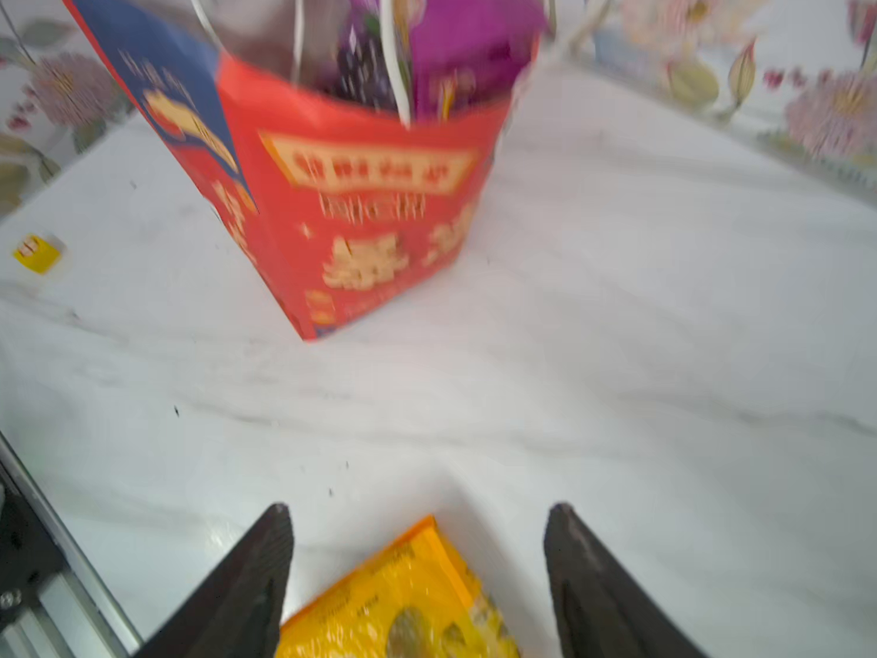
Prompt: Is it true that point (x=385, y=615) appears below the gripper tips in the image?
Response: Yes.

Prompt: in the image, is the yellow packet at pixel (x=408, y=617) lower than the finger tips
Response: Yes.

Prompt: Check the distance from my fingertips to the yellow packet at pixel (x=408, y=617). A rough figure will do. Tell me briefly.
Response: 20cm away.

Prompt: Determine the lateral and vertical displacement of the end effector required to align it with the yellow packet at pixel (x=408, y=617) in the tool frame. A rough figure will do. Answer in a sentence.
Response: It's 1cm to the left and 19cm down.

